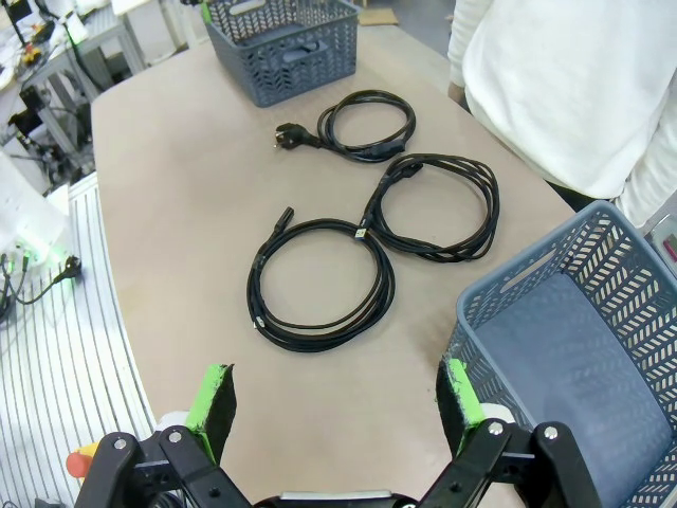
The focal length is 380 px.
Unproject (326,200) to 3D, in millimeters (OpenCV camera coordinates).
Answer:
(-16, -82, 502)

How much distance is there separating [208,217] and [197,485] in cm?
46.5

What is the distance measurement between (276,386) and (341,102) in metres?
0.437

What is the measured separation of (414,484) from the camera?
1.063ft

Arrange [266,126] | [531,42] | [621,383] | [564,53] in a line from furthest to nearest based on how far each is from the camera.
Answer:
[266,126]
[531,42]
[564,53]
[621,383]

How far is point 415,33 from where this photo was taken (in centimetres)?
287.5

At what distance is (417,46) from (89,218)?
2876 mm

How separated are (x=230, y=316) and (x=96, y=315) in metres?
0.361

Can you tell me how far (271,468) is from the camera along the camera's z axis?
1.121 feet

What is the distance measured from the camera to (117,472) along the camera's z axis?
7.4 cm

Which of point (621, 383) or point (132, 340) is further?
point (132, 340)

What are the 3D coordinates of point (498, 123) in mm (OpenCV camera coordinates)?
(239, -207, 511)

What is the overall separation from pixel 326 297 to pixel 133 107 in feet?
1.950

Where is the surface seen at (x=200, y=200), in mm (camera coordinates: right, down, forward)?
(-197, -88, 519)

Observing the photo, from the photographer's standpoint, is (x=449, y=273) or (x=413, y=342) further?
(x=449, y=273)

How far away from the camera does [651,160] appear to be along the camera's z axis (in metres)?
0.391

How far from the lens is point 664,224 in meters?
0.973

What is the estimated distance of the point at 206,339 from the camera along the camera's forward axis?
0.416 metres

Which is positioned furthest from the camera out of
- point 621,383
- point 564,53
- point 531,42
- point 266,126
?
point 266,126

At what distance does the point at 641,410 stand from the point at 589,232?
223 mm

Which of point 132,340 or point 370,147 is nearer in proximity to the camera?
point 132,340

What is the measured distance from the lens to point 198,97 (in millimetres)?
655

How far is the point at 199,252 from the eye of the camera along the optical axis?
1.561 ft
